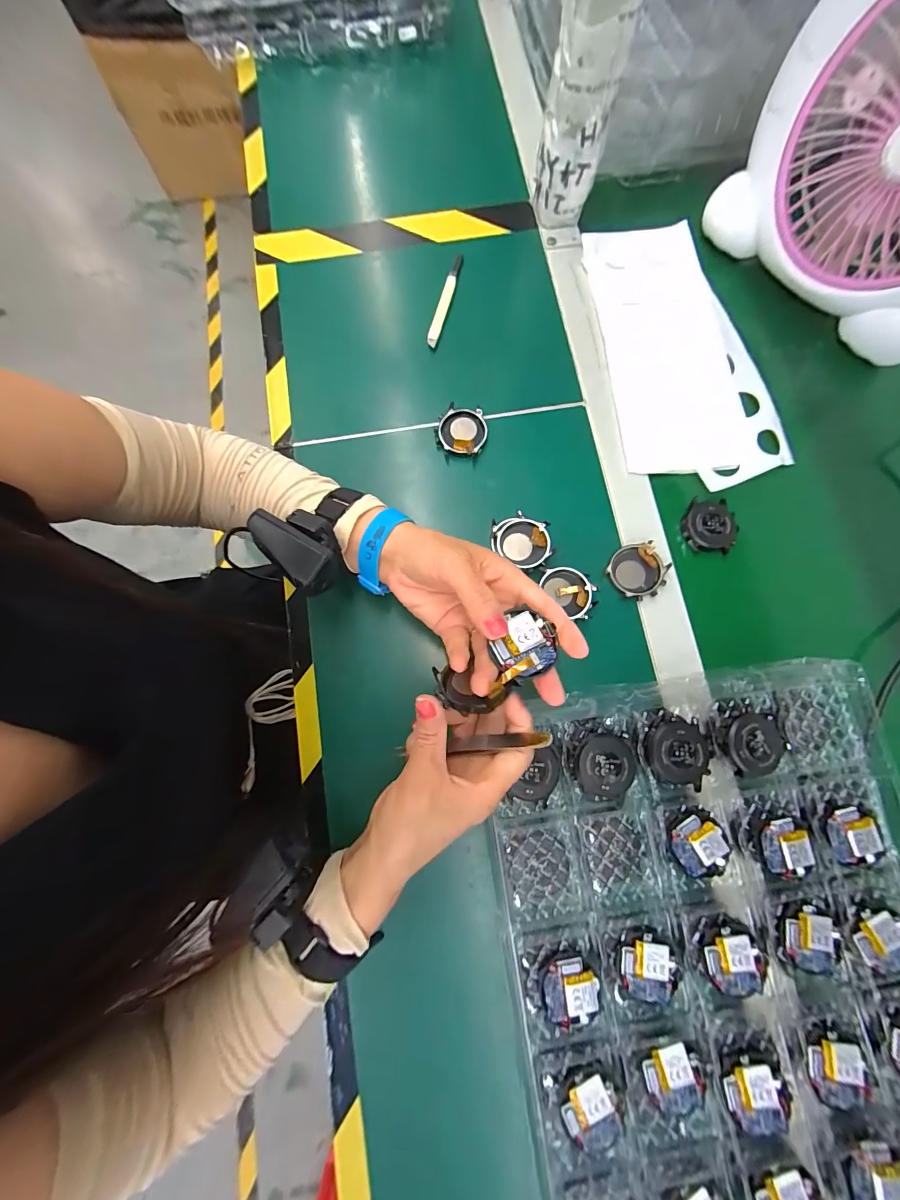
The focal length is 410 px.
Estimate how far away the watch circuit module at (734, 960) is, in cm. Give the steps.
Edge pixels: (730, 916), (730, 998)
Actual span ~ 5.7 cm
Apparent span = 998 - 916 = 82 px
Depth = focal length * actual span / apparent span = 410 * 5.7 / 82 = 28.5 cm
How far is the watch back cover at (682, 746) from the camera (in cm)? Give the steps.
Edge pixels: (672, 713), (672, 788)
Actual span ~ 5.6 cm
Apparent span = 788 - 713 = 75 px
Depth = focal length * actual span / apparent span = 410 * 5.6 / 75 = 30.6 cm
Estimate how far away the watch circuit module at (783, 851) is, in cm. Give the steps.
Edge pixels: (786, 816), (786, 879)
Actual span ~ 4.6 cm
Apparent span = 879 - 816 = 63 px
Depth = focal length * actual span / apparent span = 410 * 4.6 / 63 = 29.9 cm
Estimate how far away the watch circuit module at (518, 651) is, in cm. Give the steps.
Edge pixels: (519, 610), (519, 683)
Actual span ~ 4.4 cm
Apparent span = 683 - 610 = 73 px
Depth = focal length * actual span / apparent span = 410 * 4.4 / 73 = 24.7 cm
